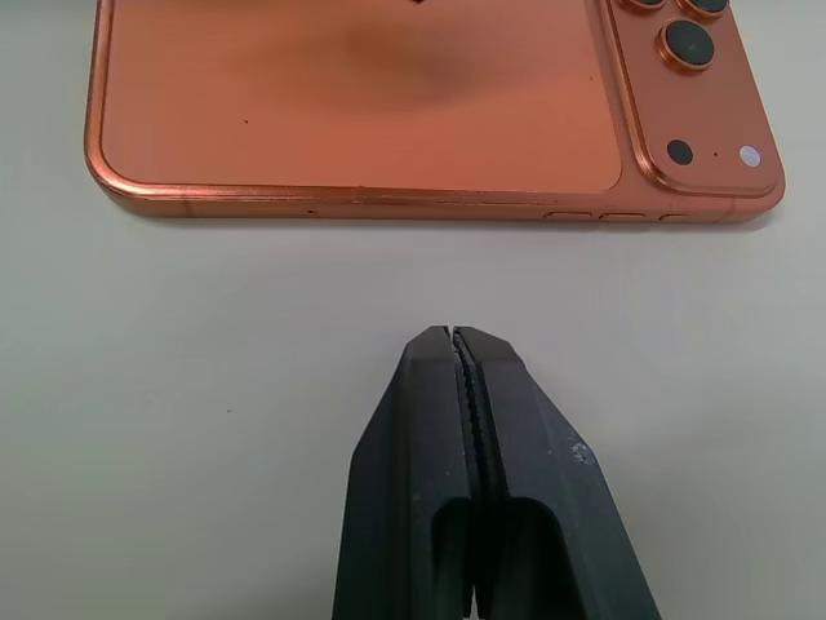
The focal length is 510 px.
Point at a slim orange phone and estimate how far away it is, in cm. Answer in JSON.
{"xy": [612, 110], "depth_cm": 13.1}
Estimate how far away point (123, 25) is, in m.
0.108
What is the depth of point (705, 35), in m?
0.144
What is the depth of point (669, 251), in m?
0.129
